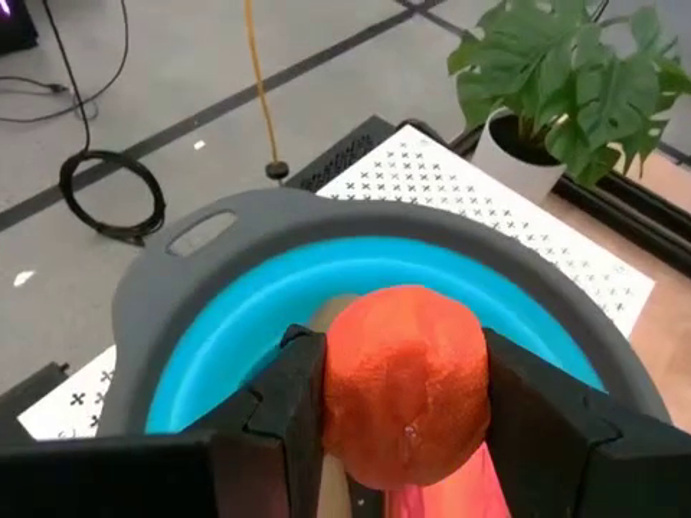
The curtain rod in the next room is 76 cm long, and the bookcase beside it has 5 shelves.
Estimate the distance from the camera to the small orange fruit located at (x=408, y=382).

9 cm

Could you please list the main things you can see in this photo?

Round orange object, black gripper, bowl, potted plant, cables

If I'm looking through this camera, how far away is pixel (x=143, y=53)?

200 cm

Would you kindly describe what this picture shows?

A black gripper holds a round orange object over a grey and blue bowl, with a potted plant and some cables in the background.

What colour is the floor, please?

Grey

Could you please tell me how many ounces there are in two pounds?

32 ounces

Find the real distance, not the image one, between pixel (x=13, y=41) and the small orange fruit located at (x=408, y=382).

244 cm

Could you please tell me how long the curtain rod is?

76 cm

